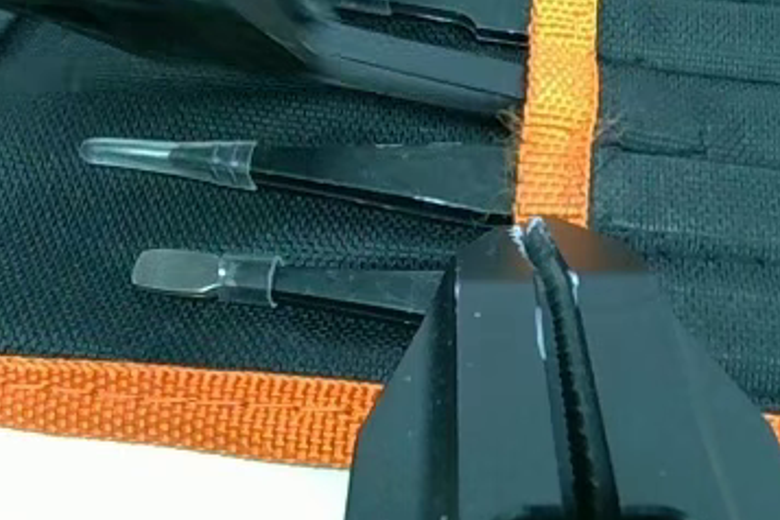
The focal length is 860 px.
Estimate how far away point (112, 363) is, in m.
0.104
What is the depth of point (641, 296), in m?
0.073
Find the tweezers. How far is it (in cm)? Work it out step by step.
Position in the image: (442, 180)
Edges: (133, 169), (513, 184)
Apparent size = √((513 − 133)² + (184 − 169)²) = 380 px
Actual size ≈ 5.2 cm
Distance = focal length × actual size ÷ apparent size = 860 × 5.2 ÷ 380 = 11.8 cm
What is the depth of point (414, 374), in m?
0.071
